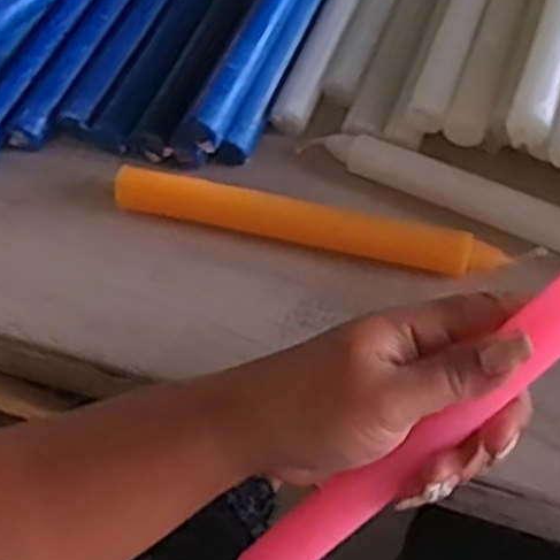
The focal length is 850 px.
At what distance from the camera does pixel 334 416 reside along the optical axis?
0.321 m

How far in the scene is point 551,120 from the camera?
42.2 centimetres

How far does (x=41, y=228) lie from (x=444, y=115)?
0.229 metres

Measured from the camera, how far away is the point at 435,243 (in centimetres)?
43.2

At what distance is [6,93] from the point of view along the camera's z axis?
499 mm

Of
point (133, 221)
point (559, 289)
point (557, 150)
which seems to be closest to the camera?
point (559, 289)

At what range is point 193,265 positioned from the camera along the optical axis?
45.7 centimetres

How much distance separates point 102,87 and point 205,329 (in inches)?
6.56

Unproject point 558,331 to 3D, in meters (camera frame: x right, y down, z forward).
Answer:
(0.106, 0.020, 0.324)

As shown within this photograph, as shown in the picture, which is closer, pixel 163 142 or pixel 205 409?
pixel 205 409

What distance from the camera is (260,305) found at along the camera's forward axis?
0.444 meters

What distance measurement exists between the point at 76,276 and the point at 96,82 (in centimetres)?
12.6

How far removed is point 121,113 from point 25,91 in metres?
0.059

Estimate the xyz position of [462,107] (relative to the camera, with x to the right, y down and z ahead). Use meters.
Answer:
(0.099, -0.094, 0.456)

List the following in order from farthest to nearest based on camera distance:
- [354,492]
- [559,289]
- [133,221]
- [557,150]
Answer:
1. [133,221]
2. [557,150]
3. [354,492]
4. [559,289]

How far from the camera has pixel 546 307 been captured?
12.83 inches

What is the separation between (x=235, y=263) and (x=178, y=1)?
0.636ft

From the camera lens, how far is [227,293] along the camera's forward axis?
44.7 cm

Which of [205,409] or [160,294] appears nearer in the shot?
[205,409]

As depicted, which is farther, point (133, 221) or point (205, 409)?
point (133, 221)

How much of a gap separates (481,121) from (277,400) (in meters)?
0.213

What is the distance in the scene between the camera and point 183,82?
1.637 feet

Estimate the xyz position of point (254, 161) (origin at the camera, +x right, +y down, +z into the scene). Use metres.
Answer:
(-0.014, -0.068, 0.485)
